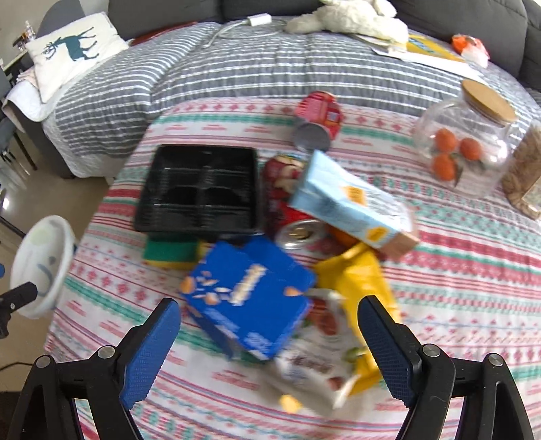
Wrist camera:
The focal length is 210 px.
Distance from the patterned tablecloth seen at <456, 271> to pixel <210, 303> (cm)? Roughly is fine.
25
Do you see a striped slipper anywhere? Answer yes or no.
no
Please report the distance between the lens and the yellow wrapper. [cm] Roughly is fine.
20
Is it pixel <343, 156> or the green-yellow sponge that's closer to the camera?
green-yellow sponge
